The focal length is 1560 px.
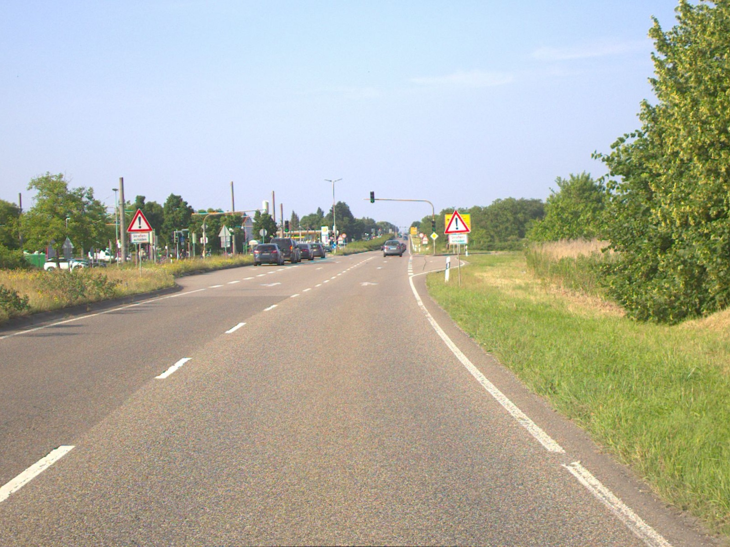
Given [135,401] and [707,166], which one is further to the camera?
[707,166]

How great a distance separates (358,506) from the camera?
9.07m

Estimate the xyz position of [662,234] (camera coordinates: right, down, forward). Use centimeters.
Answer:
(555, -73, 2924)

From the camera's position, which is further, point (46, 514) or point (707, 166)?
point (707, 166)

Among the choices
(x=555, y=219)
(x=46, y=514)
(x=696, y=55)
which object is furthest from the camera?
(x=555, y=219)

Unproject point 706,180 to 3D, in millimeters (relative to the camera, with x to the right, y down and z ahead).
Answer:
(5918, -1596, 27177)

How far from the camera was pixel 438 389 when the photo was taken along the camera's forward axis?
16.0m

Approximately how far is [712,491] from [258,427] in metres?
4.63

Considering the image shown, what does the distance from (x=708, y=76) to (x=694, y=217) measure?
7.94ft

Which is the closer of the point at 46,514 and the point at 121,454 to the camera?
the point at 46,514

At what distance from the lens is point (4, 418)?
1325 cm

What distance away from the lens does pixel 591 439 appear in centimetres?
1205

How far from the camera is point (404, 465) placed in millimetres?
10586

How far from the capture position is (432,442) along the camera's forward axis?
11.7 m

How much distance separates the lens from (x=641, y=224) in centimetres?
2982

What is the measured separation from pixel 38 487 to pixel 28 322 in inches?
752

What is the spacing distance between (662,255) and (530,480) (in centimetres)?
1971

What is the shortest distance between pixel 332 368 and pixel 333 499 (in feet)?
29.4

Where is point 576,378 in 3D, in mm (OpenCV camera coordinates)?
(2083, 1024, 15438)

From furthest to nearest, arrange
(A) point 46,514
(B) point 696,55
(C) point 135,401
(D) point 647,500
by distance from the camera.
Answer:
(B) point 696,55, (C) point 135,401, (D) point 647,500, (A) point 46,514

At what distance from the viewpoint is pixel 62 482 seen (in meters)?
9.78

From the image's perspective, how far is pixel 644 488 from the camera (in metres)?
9.84

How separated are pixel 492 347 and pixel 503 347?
3.02 feet
